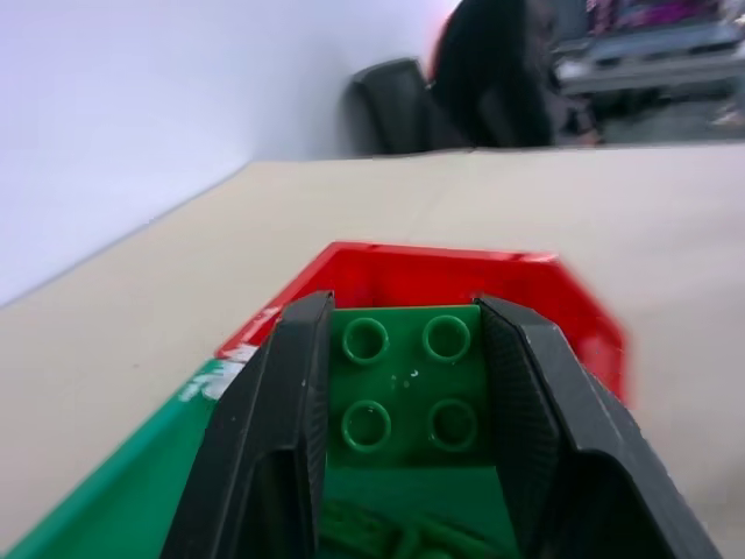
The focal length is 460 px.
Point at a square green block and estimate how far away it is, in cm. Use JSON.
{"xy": [408, 375], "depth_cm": 8.6}
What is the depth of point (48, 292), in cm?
52.6
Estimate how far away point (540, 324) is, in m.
0.077
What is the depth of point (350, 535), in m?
0.183
